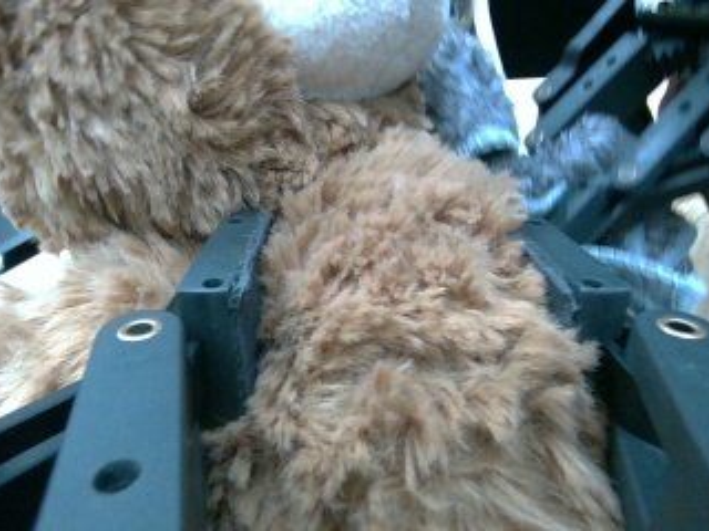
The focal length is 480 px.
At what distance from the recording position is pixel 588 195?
14.1 centimetres

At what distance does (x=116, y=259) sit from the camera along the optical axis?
10.5cm

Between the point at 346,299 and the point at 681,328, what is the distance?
5.4 centimetres

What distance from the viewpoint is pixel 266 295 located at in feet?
0.301

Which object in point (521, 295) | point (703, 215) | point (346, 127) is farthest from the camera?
point (703, 215)

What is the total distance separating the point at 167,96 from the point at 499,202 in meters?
0.071

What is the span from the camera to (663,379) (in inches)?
2.52

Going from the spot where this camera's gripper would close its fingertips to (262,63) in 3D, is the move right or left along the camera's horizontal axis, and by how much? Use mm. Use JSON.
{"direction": "left", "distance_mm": 24}

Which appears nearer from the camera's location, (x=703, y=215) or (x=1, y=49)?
(x=1, y=49)

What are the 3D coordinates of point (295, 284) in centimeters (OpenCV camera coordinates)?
(-1.1, 0.4, 9.1)

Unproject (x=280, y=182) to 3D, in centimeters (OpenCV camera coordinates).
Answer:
(-1.7, -1.9, 10.9)

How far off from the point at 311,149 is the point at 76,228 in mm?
55

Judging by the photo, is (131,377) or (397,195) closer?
(131,377)

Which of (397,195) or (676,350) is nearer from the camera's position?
(676,350)

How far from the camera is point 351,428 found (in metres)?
0.077

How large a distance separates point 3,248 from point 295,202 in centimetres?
153.4

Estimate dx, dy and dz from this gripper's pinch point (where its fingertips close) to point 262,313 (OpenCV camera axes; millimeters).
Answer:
(-22, 14, -17)

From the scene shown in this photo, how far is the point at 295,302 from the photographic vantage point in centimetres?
8.9

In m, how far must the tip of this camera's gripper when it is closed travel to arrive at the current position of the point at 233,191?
0.034

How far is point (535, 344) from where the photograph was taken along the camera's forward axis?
0.256ft

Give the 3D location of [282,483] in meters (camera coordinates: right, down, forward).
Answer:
(-0.012, 0.035, 0.077)

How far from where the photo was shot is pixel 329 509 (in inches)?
3.00

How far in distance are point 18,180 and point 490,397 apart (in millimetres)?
101

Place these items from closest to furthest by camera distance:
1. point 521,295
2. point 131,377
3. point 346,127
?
point 131,377 < point 521,295 < point 346,127

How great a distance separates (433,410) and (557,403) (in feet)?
0.065

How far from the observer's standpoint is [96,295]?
0.100 metres

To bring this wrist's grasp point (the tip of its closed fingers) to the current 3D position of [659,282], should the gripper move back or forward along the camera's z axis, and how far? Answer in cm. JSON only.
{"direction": "forward", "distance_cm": 2.8}
